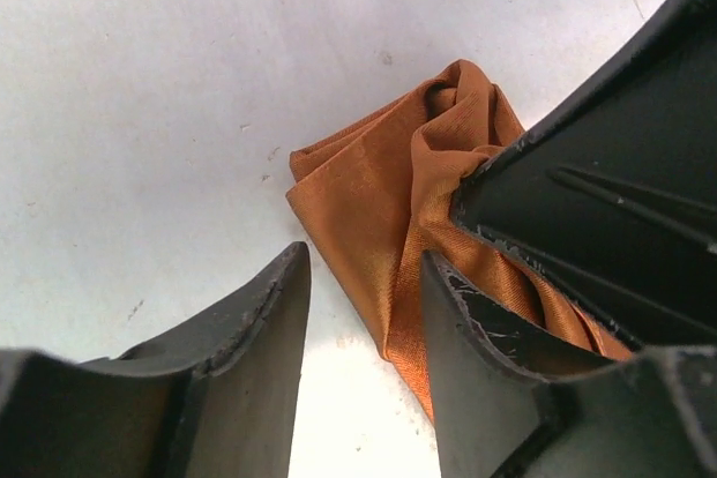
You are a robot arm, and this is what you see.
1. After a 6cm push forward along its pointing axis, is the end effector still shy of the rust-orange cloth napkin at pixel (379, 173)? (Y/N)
N
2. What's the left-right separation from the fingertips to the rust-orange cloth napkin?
Looks like 0.6cm right.
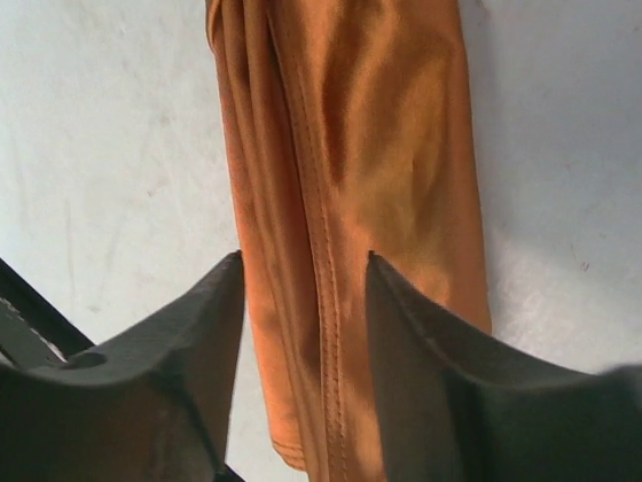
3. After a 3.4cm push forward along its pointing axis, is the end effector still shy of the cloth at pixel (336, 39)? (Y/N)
Y
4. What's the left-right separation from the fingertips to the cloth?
Looks like 1.1cm right.
